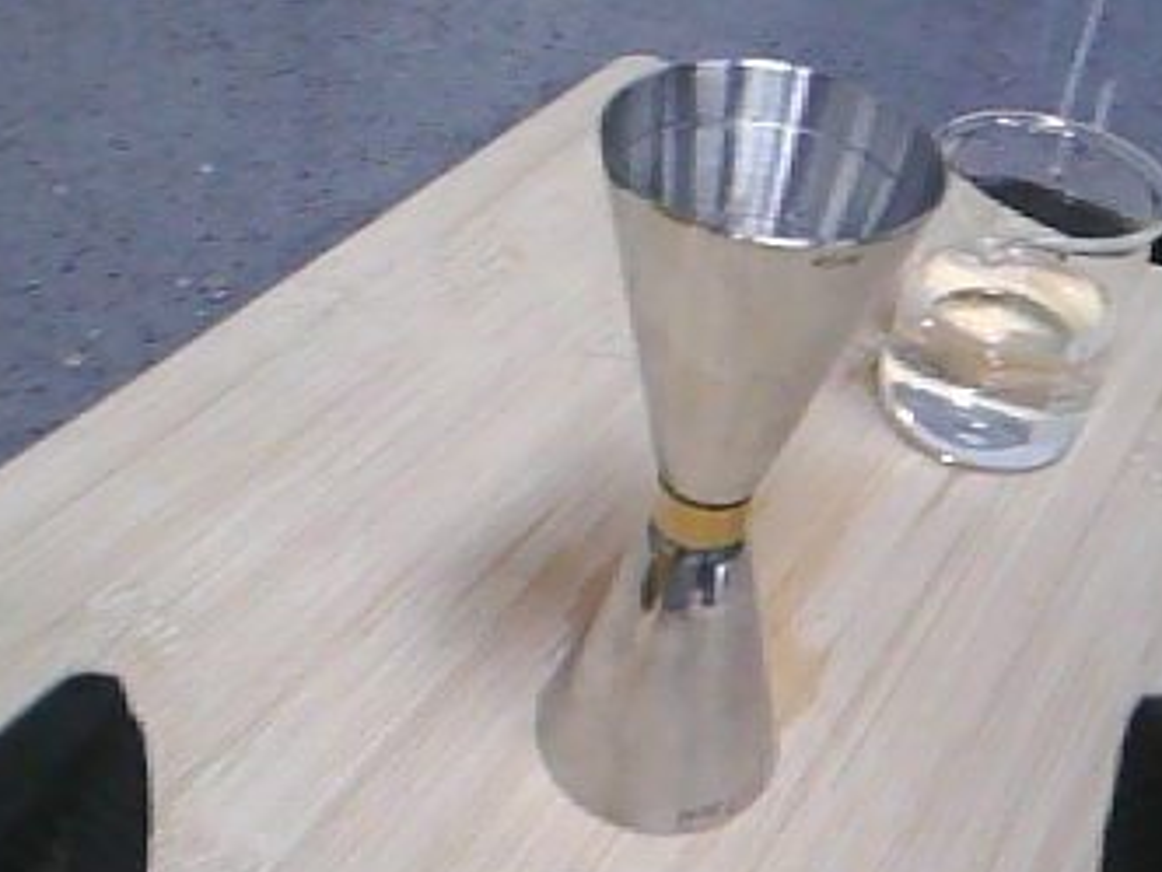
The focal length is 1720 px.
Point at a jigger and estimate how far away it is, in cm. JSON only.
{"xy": [775, 194], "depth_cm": 24.8}
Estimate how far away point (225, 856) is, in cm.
26.2
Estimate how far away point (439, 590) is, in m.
0.312
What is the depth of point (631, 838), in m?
0.274
